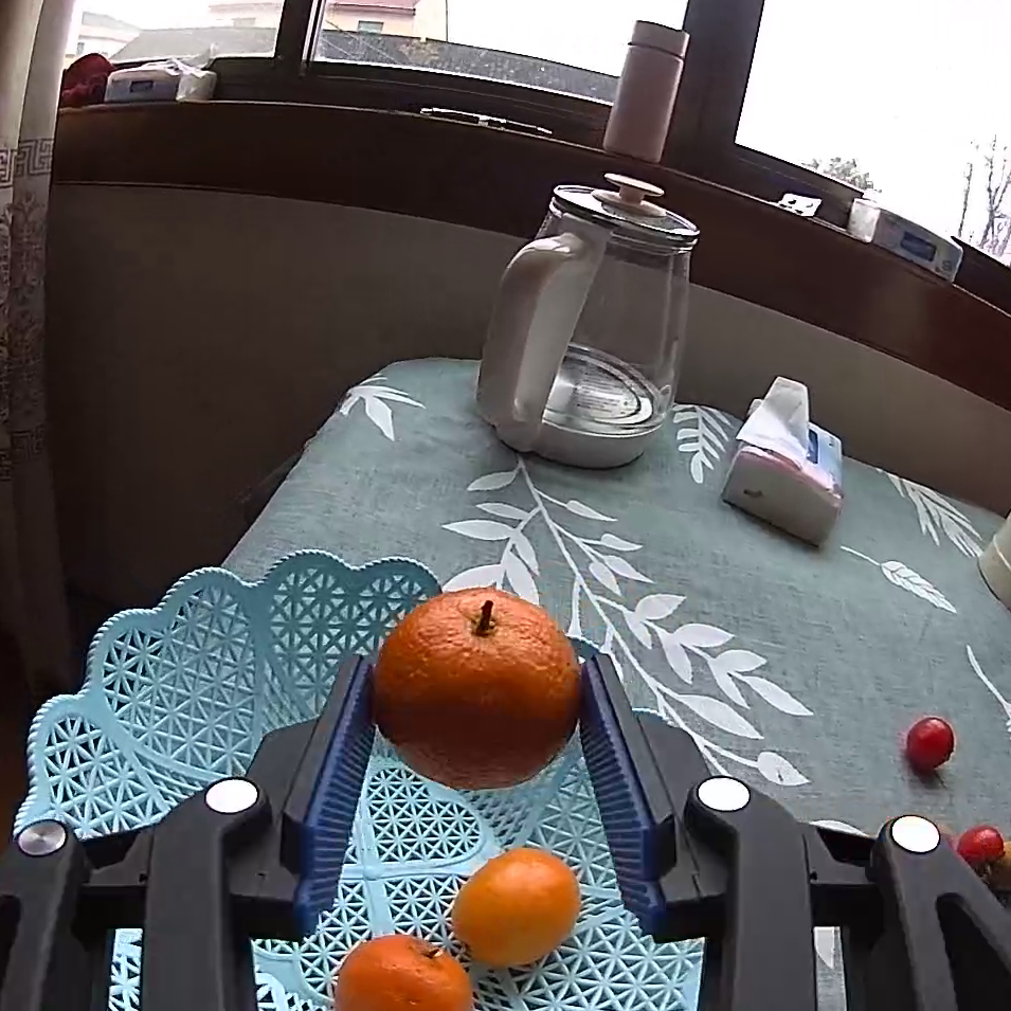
Input: Looking at the large orange, how wide is it?
Output: Roughly 37 mm.
Input: What distance separates the large orange from the camera?
Output: Roughly 105 mm.
Input: Tell me how far into the scene the light blue lattice basket sits, measured from the camera.
Output: Roughly 200 mm.
Input: Distance of the light blue lattice basket at (163, 665) relative to the large orange at (477, 688)?
Output: Roughly 144 mm.
